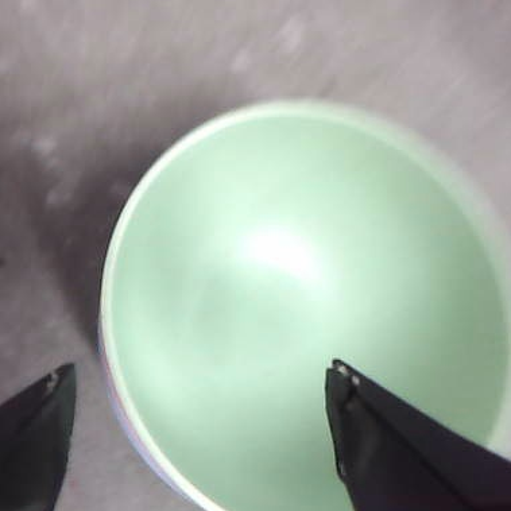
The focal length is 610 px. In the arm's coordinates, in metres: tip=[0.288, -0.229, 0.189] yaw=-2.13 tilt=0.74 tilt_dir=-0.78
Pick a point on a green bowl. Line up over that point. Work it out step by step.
Green bowl: pixel (298, 236)
Going straight down, the gripper lands at: (133, 442)
Error right in the image ≈ 0.076 m
Error up in the image ≈ 0.097 m
Image right, in the arm's axes = (cos(yaw), sin(yaw)) = (cos(-2.13), sin(-2.13)) = (-0.531, -0.848)
Image up, in the arm's axes = (-sin(yaw), cos(yaw)) = (0.848, -0.531)
Move = error right × image right + error up × image up = 0.076 × (-0.531, -0.848) + 0.097 × (0.848, -0.531) = (0.042, -0.116) m
Goal = tip + move = (0.288, -0.229) + (0.042, -0.116) = (0.330, -0.345) m
Distance to move = √(0.042² + (-0.116)²) = 0.123 m
Lined up before the move (within 0.02 m)? 0.123 ≥ 0.02, so no
